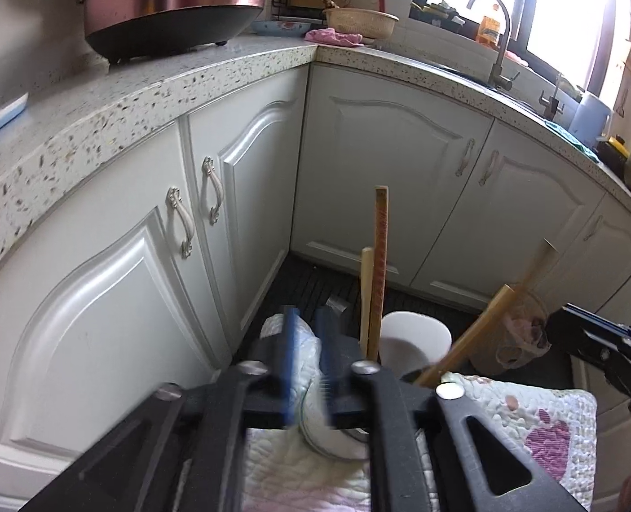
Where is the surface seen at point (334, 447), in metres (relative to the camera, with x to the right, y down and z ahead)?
(0.017, 0.154, 0.184)

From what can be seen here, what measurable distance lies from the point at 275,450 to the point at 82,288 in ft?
0.779

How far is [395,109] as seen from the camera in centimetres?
56.2

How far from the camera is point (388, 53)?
20.18 inches

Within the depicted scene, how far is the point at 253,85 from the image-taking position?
13.70 inches

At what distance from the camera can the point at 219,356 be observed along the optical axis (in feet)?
1.950

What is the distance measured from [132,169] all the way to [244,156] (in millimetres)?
242

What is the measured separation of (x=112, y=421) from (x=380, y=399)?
0.362 m

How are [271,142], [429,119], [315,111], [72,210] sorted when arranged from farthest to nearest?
[315,111] > [429,119] > [271,142] > [72,210]

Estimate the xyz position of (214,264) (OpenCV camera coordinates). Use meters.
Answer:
(-0.169, 0.014, 0.442)

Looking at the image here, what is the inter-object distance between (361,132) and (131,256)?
1.917ft

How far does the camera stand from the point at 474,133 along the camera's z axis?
53.2 cm

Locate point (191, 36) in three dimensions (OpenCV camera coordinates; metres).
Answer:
(-0.173, -0.314, 0.272)

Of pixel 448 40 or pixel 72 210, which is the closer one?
pixel 72 210

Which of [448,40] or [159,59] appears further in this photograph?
[448,40]

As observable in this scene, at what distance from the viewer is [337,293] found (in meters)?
0.970

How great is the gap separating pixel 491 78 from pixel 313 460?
1180 millimetres

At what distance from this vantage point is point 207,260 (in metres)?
0.411

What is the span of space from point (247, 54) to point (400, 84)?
0.387 m

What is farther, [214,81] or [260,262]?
[260,262]

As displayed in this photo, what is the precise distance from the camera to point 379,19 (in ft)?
1.929

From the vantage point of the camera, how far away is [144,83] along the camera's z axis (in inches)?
6.50

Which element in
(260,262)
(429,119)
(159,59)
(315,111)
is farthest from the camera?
(260,262)
